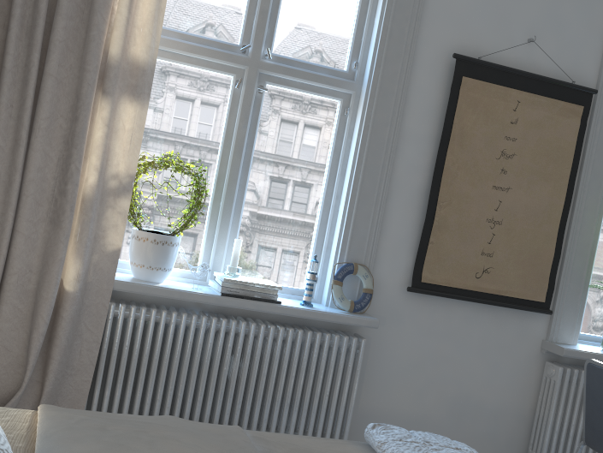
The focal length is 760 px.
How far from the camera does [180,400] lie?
10.6 feet

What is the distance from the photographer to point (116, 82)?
2.96 meters

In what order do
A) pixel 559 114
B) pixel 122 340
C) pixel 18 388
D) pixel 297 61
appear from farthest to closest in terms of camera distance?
1. pixel 559 114
2. pixel 297 61
3. pixel 122 340
4. pixel 18 388

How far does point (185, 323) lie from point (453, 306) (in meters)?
1.33

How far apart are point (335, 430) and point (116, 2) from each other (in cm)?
206

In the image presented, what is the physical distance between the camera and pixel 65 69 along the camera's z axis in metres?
2.92

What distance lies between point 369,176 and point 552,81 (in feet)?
3.39

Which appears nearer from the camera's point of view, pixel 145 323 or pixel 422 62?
pixel 145 323

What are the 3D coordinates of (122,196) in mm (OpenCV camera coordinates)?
(-718, -120, 3033)

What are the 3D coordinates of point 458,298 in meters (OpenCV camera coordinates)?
(0.76, 0.35, 3.65)

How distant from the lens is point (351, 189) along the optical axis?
11.5ft

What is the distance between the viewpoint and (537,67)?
3727 mm

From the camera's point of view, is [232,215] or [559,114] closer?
[232,215]

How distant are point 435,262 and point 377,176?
0.50m

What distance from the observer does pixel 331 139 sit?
360cm

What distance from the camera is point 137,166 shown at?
305 cm

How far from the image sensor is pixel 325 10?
3550 millimetres

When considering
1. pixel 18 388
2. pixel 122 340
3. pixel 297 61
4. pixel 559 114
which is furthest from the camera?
pixel 559 114

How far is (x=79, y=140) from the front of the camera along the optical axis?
290 cm

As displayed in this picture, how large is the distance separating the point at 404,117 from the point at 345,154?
1.05 ft

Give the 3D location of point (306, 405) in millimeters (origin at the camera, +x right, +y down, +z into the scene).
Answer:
(23, 798, 3378)

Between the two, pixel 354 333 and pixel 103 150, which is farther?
pixel 354 333

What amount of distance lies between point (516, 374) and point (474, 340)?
0.30m
